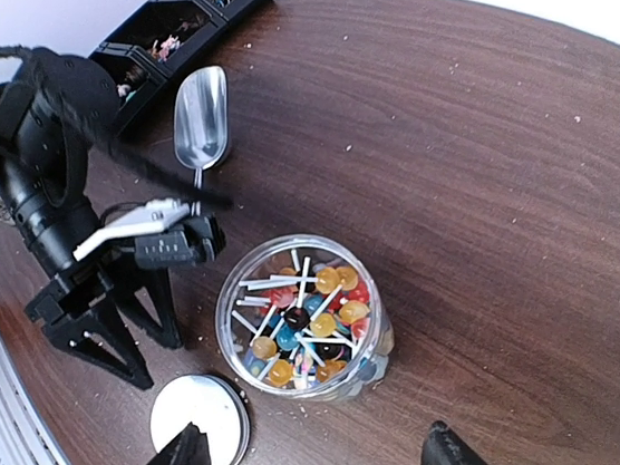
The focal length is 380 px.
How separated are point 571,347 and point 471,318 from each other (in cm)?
7.9

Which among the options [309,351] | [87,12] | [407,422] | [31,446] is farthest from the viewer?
[87,12]

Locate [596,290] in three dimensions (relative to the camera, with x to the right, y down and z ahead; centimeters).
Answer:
(21.0, 4.1, 22.1)

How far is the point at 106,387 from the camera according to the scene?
30.3cm

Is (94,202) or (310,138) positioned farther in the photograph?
(94,202)

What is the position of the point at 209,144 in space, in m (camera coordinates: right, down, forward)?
(-0.097, -0.085, 0.350)

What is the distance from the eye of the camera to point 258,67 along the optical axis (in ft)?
1.451

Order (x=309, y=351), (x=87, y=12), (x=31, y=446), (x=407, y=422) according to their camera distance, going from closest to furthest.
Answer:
(x=309, y=351)
(x=407, y=422)
(x=31, y=446)
(x=87, y=12)

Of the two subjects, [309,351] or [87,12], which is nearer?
[309,351]

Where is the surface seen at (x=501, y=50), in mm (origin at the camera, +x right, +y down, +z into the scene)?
(209, -200, 346)

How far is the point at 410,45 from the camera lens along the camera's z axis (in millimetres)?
385

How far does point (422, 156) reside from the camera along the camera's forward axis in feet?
1.033

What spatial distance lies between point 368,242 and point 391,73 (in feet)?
0.648

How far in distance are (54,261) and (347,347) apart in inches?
7.71

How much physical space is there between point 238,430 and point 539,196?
29.3cm

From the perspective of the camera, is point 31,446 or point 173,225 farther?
point 31,446

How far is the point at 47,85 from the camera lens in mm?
156

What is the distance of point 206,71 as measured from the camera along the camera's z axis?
36.3cm

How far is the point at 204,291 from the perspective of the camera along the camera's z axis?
0.318m

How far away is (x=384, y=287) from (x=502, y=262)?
91 mm

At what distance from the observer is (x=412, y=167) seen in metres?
0.312

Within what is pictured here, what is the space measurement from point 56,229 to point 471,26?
18.20 inches

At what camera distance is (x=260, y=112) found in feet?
1.312
